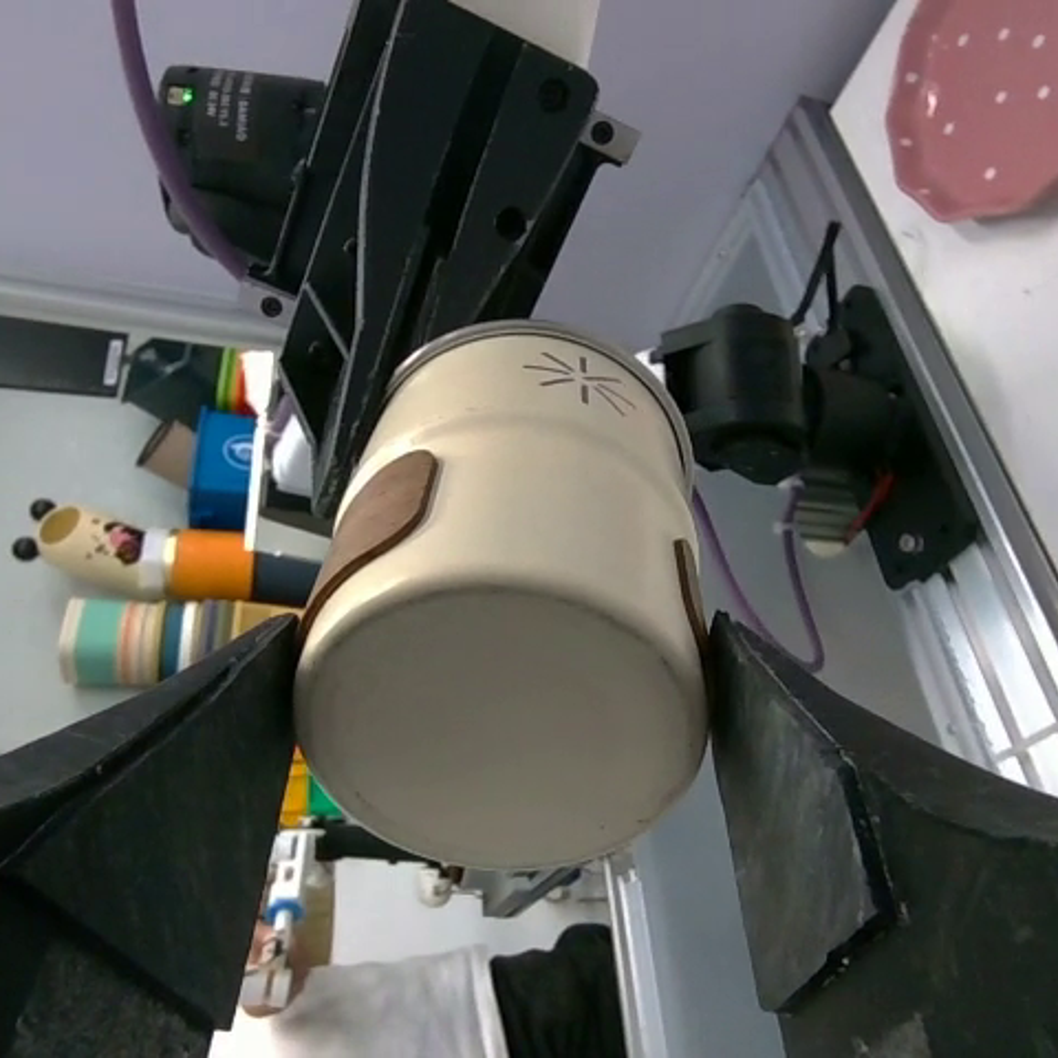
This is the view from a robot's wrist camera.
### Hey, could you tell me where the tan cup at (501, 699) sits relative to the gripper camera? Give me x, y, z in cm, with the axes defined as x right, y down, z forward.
(-0.5, 2.5, 12.4)

